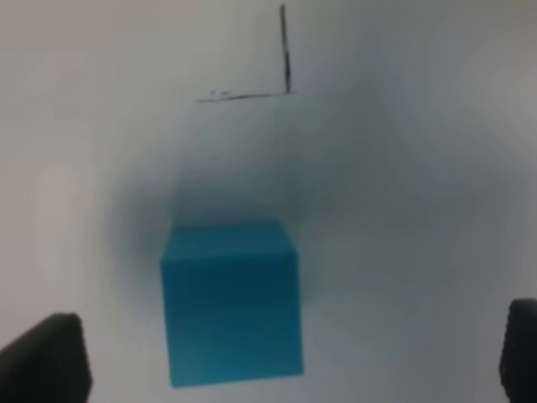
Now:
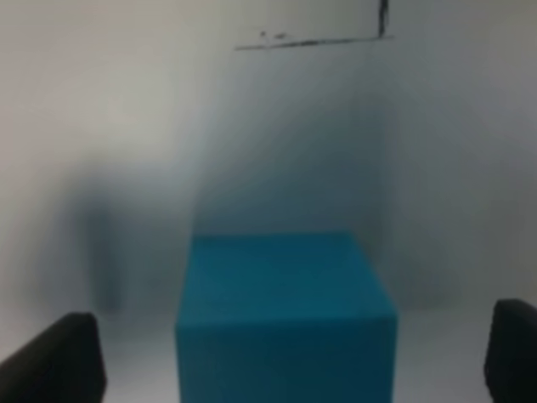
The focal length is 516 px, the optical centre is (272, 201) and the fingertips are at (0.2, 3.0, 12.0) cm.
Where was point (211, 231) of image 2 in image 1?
[185, 225]
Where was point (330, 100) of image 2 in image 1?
[260, 134]
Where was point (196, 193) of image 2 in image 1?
[173, 198]
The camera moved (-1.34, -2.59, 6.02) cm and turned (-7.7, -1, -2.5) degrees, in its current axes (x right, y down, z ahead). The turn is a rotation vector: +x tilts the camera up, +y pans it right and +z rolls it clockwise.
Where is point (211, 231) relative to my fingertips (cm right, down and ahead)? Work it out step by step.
Same point in image 1: (185, 225)
Lens distortion: small
With the camera's turn undone = (185, 225) rotated by (7.7, 1, 2.5) degrees = (195, 152)
Parallax in y = 152 - 231 = -79 px
Pixels from centre = 152 - 201 = -49 px
Depth = (focal length * move down - pixels from centre * move ahead) / parallax = (516 * (-2.59) - (-49) * 6.02) / (-79) = (-1336.44 - (-294.98)) / (-79) = -1041.46 / (-79) = 13.2 cm
Right of the camera = (x - centre x) * depth / focal length = (211 - 272) * 13.2 / 516 = -1.6 cm
Down from the camera = (y - centre y) * depth / focal length = (231 - 201) * 13.2 / 516 = 0.8 cm
From the fingertips = (right, down, depth) - fingertips = (-1.6, 0.8, 13.2) - (0.2, 3.0, 12.0) = (-1.8, -2.2, 1.2) cm
Would closing now pinch that exact spot? no
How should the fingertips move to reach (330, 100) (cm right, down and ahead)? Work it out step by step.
Same point in image 1: (260, 134)
Lens distortion: small
With the camera's turn undone = (260, 134) rotated by (7.7, 1, 2.5) degrees = (273, 62)
Parallax in x = 273 - 330 = -57 px
Pixels from centre = 273 - 272 = 1 px
Depth = (focal length * move right - pixels from centre * move ahead) / parallax = (516 * (-1.34) - 1 * 6.02) / (-57) = (-691.44 - 6.02) / (-57) = -697.46 / (-57) = 12.2 cm
Right of the camera = (x - centre x) * depth / focal length = (330 - 272) * 12.2 / 516 = 1.4 cm
Down from the camera = (y - centre y) * depth / focal length = (100 - 201) * 12.2 / 516 = -2.4 cm
From the fingertips = (right, down, depth) - fingertips = (1.4, -2.4, 12.2) - (0.2, 3.0, 12.0) = (1.2, -5.4, 0.2) cm
Would closing now pinch that exact spot? no
